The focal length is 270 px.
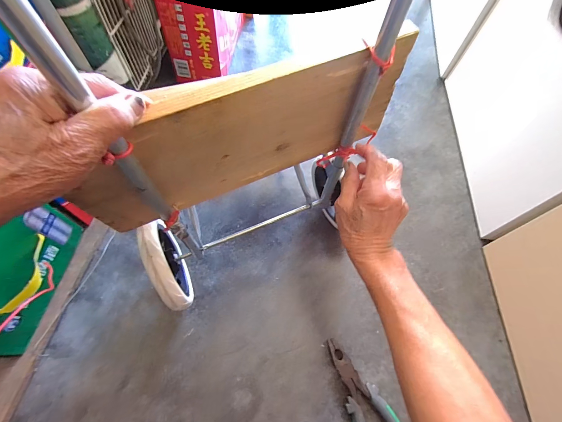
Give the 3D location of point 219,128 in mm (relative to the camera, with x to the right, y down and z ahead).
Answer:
(-55, -74, 245)

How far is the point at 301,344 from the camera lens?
44.3 cm

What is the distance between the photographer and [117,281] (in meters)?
0.483

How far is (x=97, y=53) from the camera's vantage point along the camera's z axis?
0.445m

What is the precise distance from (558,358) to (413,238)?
0.250 m

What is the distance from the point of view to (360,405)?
1.310 ft

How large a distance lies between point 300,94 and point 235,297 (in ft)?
1.153

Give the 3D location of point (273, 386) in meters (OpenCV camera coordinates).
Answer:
(-0.011, 0.264, 0.413)

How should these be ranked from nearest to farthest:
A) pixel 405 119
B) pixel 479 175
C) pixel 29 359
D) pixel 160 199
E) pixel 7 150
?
pixel 7 150 < pixel 160 199 < pixel 29 359 < pixel 479 175 < pixel 405 119

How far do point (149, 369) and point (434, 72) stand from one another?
0.983 metres

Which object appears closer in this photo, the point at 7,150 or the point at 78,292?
the point at 7,150

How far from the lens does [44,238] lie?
0.410 m

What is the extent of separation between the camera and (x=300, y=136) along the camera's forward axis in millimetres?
308

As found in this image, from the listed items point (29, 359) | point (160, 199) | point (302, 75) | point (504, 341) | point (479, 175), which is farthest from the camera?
point (479, 175)

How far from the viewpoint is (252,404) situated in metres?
0.402

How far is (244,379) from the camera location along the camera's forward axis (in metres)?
0.418

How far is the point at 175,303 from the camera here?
1.209 feet

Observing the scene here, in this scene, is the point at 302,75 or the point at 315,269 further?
the point at 315,269

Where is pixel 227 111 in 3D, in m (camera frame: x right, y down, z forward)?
(-0.045, -0.084, 0.231)

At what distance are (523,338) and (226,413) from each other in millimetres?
454

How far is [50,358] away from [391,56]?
603 mm

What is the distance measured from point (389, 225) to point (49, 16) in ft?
1.733

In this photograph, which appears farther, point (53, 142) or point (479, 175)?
point (479, 175)
